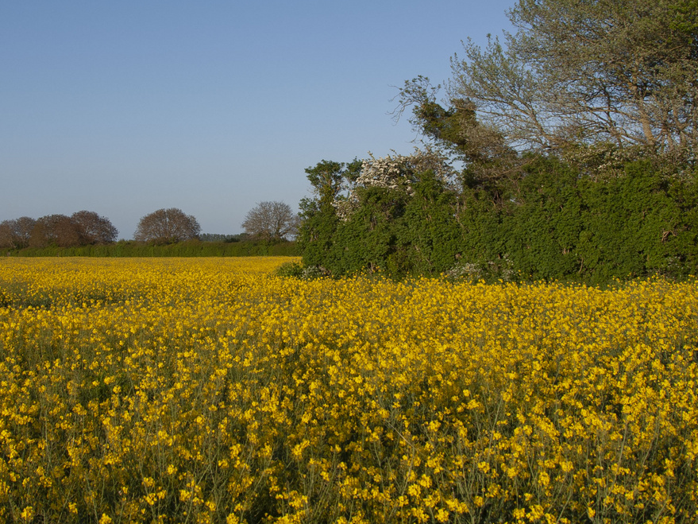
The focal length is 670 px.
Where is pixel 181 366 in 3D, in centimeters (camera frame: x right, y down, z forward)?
(-139, 86, 553)

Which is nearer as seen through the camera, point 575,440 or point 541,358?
point 575,440

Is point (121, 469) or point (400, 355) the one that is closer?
point (121, 469)

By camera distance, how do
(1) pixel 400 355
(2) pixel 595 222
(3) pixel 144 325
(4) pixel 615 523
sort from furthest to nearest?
(2) pixel 595 222
(3) pixel 144 325
(1) pixel 400 355
(4) pixel 615 523

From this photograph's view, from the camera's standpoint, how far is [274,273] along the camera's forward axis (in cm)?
1965

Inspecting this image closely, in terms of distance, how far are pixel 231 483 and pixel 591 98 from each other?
18.9 metres

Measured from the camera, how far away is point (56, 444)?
13.6ft

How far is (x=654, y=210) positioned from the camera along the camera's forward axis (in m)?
14.4

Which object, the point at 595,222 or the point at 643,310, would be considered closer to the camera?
the point at 643,310

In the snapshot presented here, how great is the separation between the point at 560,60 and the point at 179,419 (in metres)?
18.3

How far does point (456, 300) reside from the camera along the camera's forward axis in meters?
10.6

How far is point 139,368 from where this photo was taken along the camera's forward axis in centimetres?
601

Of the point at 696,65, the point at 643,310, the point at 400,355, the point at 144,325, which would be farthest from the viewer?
the point at 696,65

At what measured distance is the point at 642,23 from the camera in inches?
697

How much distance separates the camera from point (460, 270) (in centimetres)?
1613

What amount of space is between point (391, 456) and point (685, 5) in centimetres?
1719

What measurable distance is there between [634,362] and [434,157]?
1368cm

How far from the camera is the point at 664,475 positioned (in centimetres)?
409

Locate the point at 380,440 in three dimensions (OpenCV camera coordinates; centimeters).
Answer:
(21, 123, 477)

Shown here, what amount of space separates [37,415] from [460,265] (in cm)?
1237

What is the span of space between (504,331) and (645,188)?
8548 millimetres

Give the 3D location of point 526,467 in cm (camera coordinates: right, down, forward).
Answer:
(95, 109, 378)

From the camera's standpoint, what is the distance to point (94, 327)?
7580mm
